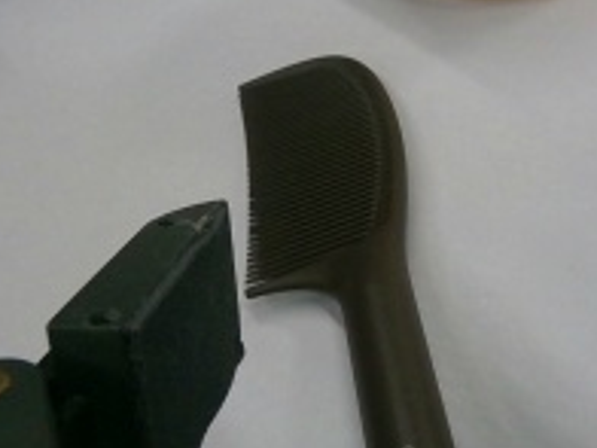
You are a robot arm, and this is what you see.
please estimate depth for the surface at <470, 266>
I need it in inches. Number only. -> 6.9
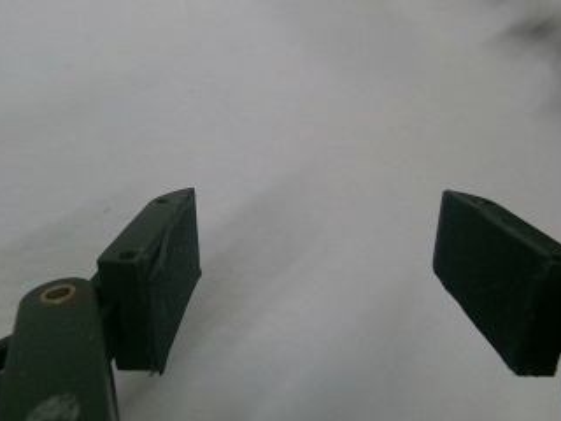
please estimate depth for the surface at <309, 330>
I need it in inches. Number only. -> 5.5
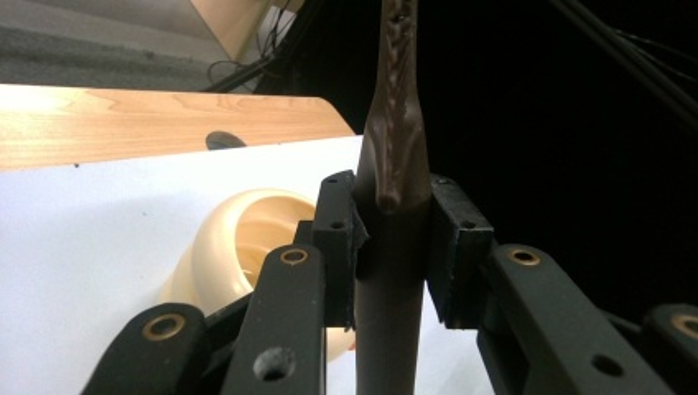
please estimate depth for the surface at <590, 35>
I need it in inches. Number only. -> 35.6
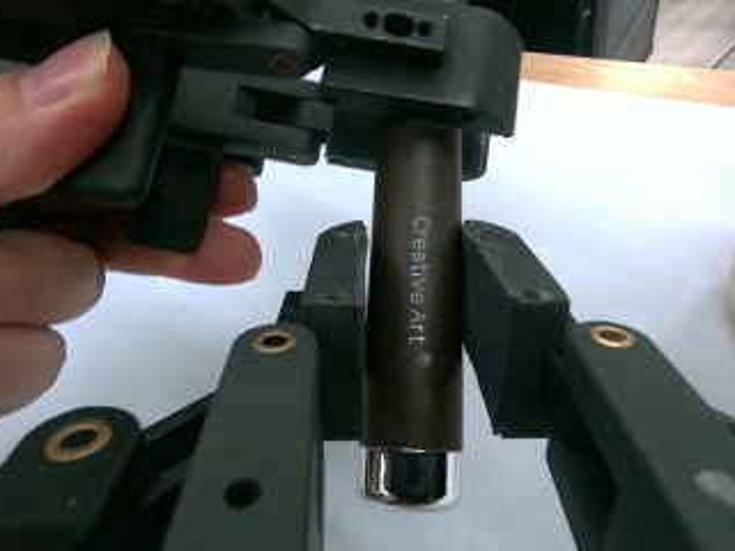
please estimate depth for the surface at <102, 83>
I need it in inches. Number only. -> 3.3
